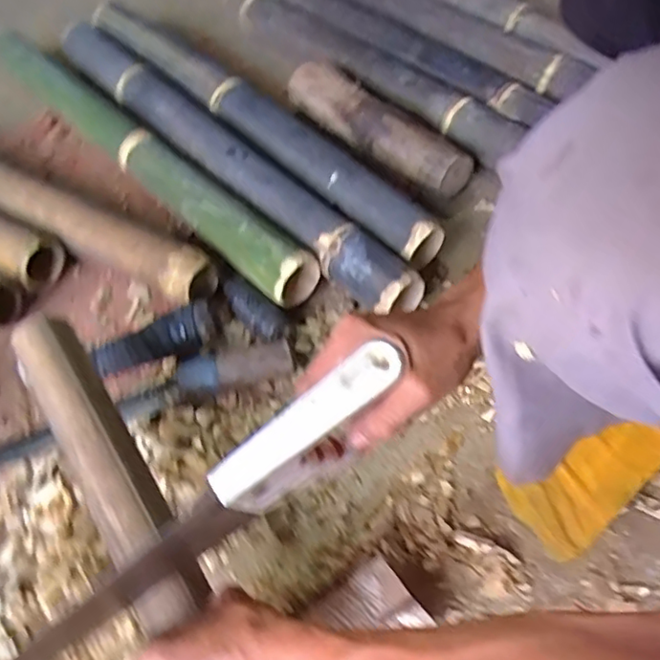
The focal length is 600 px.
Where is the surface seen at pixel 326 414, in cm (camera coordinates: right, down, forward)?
(-0.2, 4.6, 32.5)

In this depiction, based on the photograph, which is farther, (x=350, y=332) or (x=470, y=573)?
(x=470, y=573)

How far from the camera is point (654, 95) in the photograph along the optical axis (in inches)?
6.39

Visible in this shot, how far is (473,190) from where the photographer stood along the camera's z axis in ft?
2.245

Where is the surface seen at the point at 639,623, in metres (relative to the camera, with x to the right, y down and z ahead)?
(0.116, 0.110, 0.227)

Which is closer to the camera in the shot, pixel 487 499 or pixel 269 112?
pixel 487 499

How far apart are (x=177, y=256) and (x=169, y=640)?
0.339 metres

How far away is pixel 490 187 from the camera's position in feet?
2.234

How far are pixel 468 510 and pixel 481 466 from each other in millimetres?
42

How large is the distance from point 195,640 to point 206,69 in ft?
2.103

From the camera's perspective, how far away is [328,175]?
0.639 metres

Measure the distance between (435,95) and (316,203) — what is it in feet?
0.711

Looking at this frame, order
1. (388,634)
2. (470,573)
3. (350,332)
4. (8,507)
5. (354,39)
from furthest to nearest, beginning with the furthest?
1. (354,39)
2. (8,507)
3. (470,573)
4. (350,332)
5. (388,634)

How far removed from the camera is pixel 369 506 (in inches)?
19.98

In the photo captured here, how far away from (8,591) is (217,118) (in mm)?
516

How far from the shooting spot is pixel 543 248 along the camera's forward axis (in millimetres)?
184

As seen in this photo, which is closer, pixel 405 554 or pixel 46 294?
pixel 405 554

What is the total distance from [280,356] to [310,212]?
6.49 inches

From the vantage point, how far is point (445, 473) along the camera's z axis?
1.710ft

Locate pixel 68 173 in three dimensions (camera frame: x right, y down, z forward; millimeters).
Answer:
(-312, -186, 720)

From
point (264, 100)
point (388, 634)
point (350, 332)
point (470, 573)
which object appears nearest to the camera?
point (388, 634)

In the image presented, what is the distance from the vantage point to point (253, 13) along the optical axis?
82.8cm

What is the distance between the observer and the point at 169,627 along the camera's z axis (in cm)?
38.5
